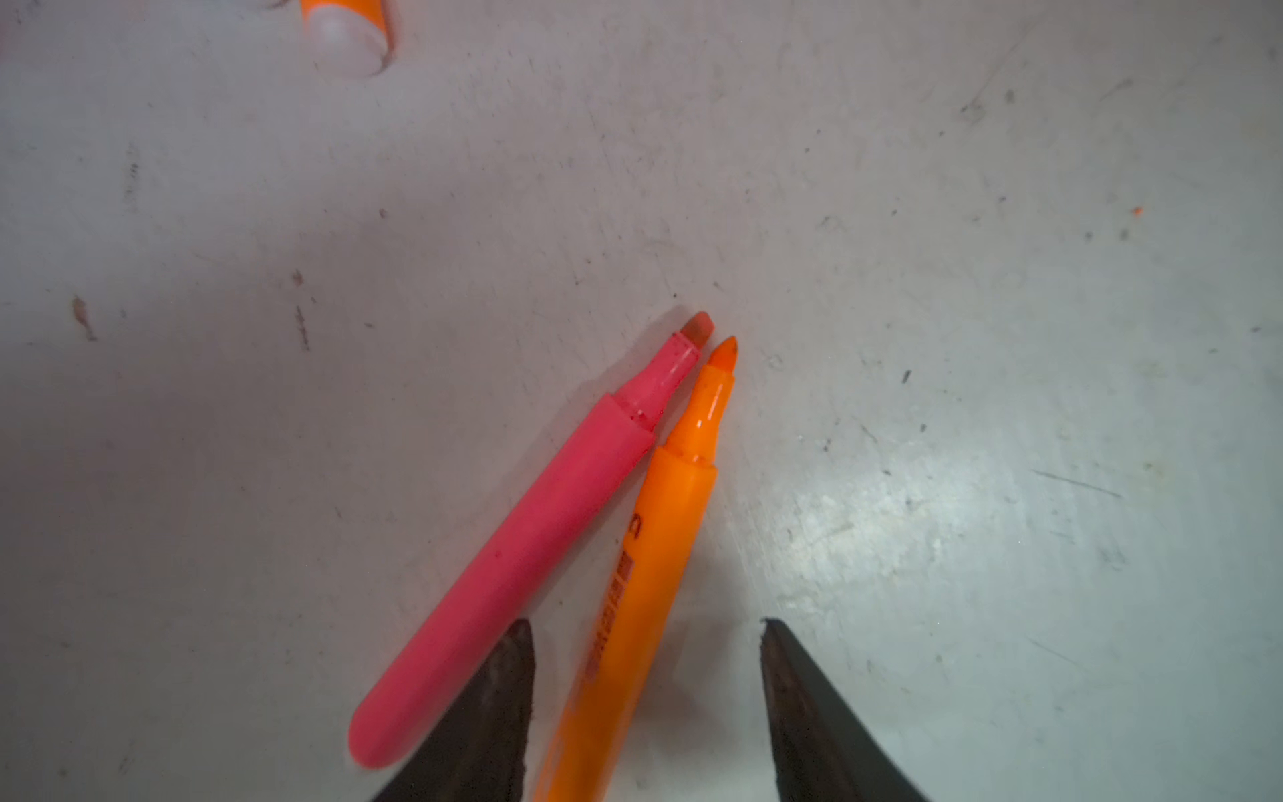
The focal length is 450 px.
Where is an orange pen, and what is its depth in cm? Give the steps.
Position in the image: (666, 529)
Edge pixels: (618, 563), (678, 585)
Span in pixels = √((678 − 618)² + (585 − 563)²) = 64 px
True span ≈ 1.4 cm
Distance = focal length × true span ÷ span in pixels = 450 × 1.4 ÷ 64 = 9.8 cm
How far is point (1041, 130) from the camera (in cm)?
10.0
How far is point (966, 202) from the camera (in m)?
0.10
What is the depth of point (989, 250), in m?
0.10
